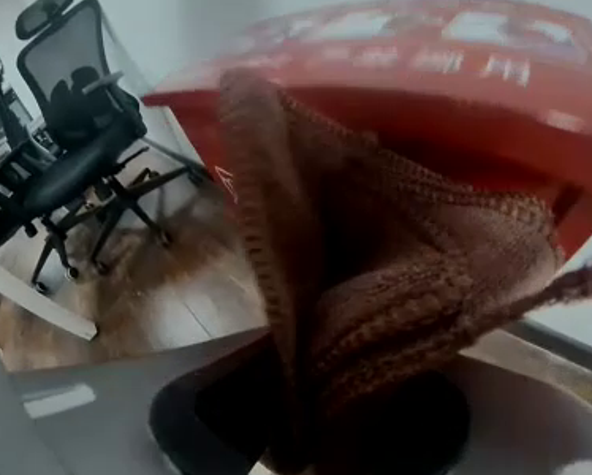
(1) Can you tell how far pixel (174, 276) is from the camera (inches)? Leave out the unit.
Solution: 30
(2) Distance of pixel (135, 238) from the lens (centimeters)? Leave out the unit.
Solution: 92
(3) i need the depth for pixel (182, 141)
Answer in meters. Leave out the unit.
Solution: 0.97
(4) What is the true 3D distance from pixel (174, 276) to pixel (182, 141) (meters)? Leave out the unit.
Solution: 0.59
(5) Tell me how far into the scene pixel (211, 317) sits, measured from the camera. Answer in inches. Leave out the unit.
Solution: 25
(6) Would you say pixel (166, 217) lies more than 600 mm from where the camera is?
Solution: yes
